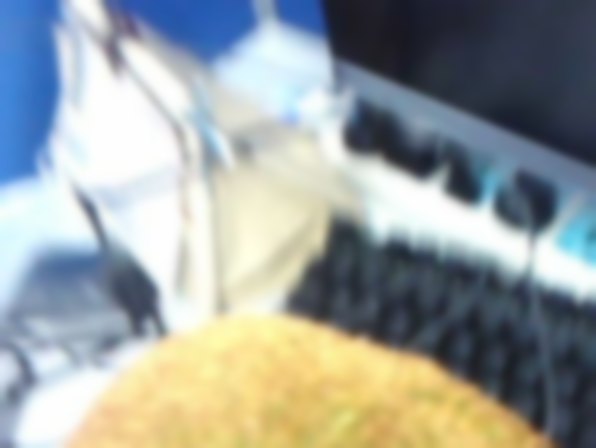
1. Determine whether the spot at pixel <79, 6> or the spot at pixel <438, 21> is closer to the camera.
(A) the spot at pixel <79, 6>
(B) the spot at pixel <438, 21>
B
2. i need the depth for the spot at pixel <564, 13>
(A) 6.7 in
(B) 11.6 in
B
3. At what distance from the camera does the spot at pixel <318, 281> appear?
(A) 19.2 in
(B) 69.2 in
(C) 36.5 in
A
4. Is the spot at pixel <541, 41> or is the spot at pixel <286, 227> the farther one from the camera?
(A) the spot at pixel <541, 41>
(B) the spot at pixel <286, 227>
B
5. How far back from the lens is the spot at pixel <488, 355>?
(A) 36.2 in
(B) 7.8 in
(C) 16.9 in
C
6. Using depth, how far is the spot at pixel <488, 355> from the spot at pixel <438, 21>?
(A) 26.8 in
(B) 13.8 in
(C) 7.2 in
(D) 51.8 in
C
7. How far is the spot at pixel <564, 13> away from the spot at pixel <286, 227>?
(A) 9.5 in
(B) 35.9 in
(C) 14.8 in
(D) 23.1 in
A
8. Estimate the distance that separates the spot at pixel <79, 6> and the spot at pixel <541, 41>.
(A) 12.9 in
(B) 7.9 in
A
